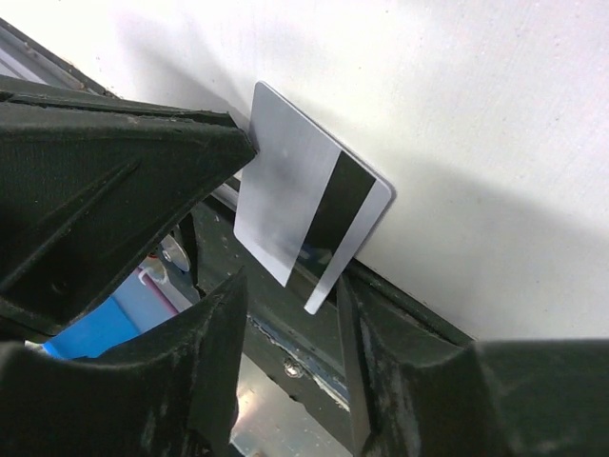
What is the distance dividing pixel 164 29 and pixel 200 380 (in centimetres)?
11.8

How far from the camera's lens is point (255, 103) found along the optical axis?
0.387ft

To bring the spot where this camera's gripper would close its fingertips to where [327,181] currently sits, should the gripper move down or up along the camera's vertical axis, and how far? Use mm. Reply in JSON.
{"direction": "up", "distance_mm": 35}

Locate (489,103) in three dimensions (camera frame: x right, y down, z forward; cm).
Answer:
(3.5, -2.4, 7.1)

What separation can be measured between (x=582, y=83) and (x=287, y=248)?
11.0 centimetres

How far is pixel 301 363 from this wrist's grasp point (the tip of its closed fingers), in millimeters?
75

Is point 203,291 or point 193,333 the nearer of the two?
point 193,333

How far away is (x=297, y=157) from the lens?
0.118 meters

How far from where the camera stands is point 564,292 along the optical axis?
0.267 ft

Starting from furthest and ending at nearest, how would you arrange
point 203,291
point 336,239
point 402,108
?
1. point 203,291
2. point 336,239
3. point 402,108

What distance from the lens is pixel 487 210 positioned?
0.083 metres

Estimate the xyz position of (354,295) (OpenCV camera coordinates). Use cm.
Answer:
(1.4, 1.9, 11.2)

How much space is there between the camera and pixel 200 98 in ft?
0.452

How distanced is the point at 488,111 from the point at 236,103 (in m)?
0.081

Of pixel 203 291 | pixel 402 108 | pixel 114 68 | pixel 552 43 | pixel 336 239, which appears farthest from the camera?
pixel 203 291

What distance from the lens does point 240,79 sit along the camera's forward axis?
0.383 feet

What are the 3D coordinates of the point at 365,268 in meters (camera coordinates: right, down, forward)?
(0.020, 0.013, 0.126)

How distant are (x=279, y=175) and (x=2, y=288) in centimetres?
8.5

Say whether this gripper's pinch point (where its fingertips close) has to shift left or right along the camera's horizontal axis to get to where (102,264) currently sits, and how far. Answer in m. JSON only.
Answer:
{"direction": "left", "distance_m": 0.059}

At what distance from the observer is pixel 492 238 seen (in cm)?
8.6

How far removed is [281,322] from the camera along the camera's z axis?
0.645ft

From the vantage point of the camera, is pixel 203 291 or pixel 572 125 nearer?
pixel 572 125

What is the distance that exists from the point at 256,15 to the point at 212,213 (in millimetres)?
107

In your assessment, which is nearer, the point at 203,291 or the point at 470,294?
the point at 470,294

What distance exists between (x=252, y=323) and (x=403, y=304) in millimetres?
120

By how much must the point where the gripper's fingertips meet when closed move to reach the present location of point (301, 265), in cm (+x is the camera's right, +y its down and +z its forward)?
(0.4, -0.6, 0.3)

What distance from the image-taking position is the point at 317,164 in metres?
0.114
